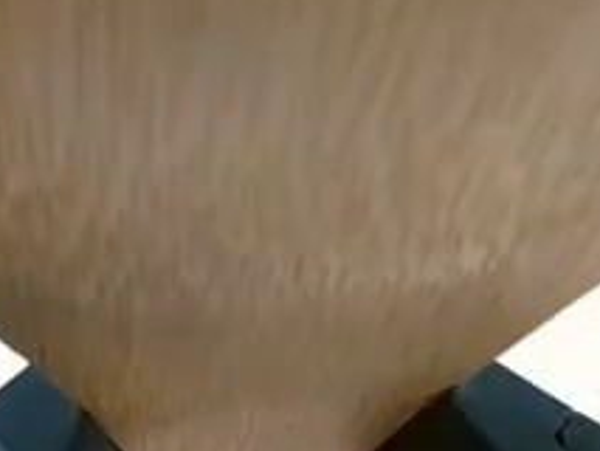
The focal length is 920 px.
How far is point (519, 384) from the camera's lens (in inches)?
3.36

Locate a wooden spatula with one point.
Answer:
[291,35]

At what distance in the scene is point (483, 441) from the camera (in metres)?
0.074

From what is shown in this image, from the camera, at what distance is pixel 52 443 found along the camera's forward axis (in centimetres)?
6.8

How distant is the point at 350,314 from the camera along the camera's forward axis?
0.073 metres

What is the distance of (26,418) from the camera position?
0.238ft

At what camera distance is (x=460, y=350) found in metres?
0.079

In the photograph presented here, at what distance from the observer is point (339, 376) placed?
8.1 centimetres

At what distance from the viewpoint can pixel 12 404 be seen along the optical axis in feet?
0.246
